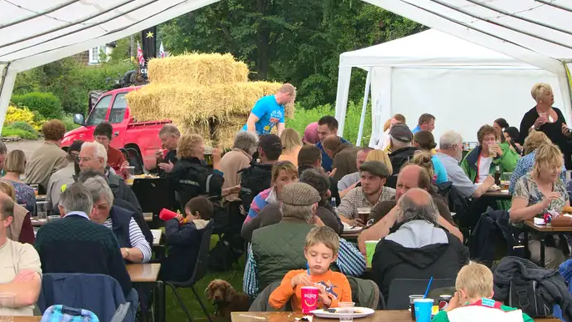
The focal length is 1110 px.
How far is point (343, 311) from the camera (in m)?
4.969
